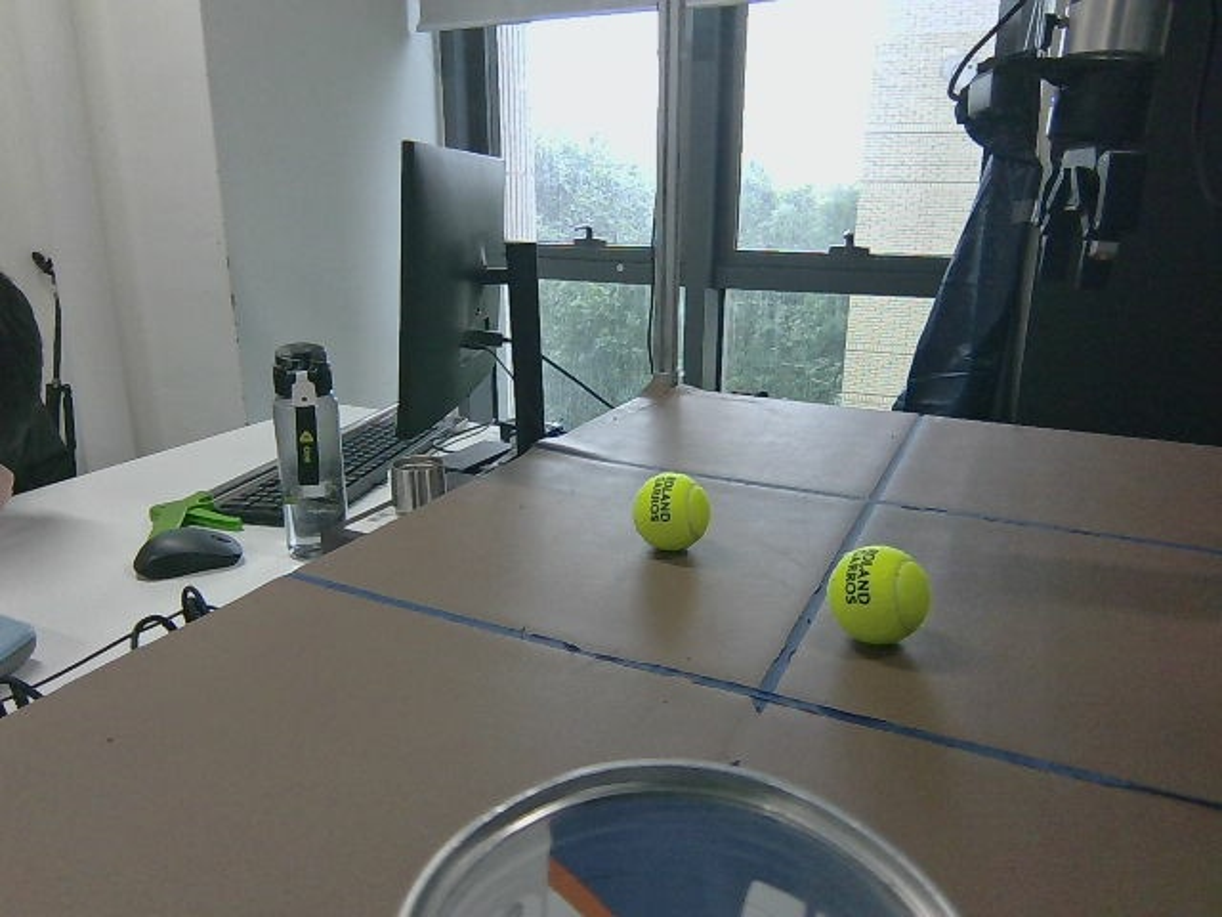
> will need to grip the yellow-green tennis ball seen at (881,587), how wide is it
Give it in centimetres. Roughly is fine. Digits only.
7
